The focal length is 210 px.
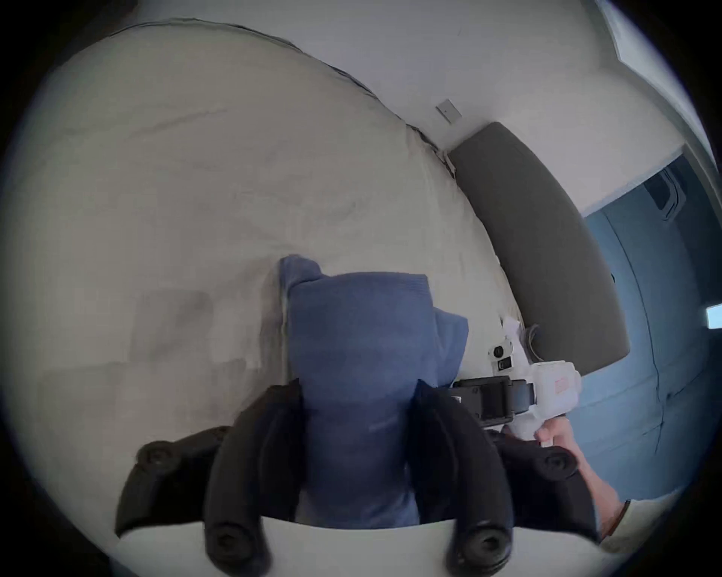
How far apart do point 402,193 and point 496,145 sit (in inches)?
46.00

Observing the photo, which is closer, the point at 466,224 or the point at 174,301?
the point at 174,301

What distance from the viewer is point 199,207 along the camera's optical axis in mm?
115

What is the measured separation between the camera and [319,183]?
0.701ft

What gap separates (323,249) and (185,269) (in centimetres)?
11.1

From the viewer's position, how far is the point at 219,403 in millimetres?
86

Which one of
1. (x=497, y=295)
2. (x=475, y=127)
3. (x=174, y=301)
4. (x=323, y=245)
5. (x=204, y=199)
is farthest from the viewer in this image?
(x=475, y=127)

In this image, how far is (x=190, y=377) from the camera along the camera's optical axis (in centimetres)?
8.1

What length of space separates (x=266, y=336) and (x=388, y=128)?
73.5cm

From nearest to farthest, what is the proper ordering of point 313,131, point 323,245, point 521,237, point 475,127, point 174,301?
1. point 174,301
2. point 323,245
3. point 313,131
4. point 521,237
5. point 475,127

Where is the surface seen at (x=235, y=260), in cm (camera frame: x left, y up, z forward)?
(8.3, 1.9, 12.4)

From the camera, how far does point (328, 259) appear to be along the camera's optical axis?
0.590 ft

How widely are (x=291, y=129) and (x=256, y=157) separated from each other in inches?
3.96

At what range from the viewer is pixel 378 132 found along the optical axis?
1.533 ft

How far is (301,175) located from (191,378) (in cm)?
20.5

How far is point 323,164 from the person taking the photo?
23.5cm

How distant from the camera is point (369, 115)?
0.51m

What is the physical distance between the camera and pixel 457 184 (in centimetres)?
112.3

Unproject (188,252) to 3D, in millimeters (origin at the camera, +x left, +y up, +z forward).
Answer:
(107, 23, 103)

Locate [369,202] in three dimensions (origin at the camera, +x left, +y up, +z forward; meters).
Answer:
(-0.011, 0.115, 0.268)

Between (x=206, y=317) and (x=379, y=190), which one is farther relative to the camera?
(x=379, y=190)

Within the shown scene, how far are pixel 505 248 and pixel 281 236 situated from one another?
1.06 metres

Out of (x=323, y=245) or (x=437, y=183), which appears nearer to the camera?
(x=323, y=245)
